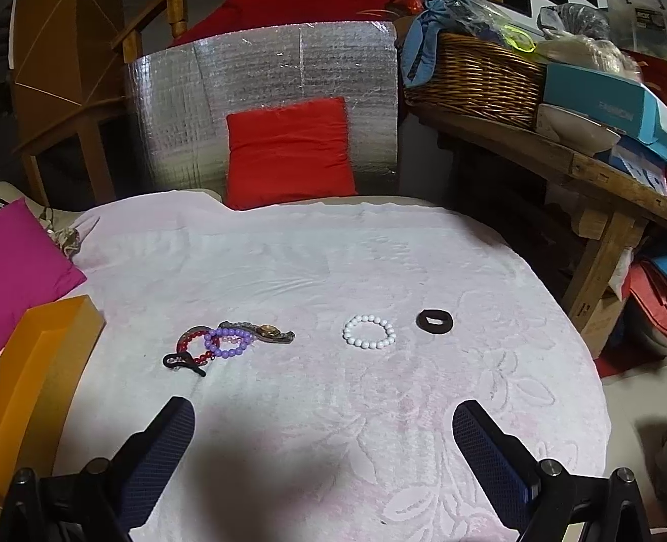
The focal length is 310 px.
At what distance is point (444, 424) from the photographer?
284 mm

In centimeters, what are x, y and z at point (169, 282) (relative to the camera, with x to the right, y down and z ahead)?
(-30.6, 1.6, 52.5)

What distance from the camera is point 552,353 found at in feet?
1.166

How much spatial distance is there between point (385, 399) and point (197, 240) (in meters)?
0.537

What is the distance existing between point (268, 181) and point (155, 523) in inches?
35.30

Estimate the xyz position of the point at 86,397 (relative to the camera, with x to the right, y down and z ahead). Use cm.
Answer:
(-34.5, 16.5, 30.5)

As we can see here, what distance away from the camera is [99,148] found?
816 mm

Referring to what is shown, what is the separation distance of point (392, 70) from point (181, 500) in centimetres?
123.2

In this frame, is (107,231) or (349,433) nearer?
(349,433)

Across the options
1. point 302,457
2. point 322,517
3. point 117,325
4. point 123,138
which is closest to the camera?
point 322,517

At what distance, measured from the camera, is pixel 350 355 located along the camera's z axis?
14.49 inches

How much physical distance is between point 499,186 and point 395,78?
51.8 centimetres

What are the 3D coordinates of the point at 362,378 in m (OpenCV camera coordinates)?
(0.034, 0.121, 0.339)

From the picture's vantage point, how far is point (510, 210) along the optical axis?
86.8cm

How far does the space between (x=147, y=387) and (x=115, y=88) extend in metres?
1.178

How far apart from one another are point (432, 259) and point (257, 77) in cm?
88.6

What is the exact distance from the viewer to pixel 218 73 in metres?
0.899

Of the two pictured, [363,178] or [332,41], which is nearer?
[332,41]

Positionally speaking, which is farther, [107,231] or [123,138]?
[123,138]

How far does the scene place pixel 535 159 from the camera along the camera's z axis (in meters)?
0.434

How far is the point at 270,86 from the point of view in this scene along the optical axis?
95.1 cm

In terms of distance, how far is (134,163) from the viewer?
1.025 meters

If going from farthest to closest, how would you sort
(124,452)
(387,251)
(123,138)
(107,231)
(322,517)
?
1. (123,138)
2. (107,231)
3. (387,251)
4. (322,517)
5. (124,452)
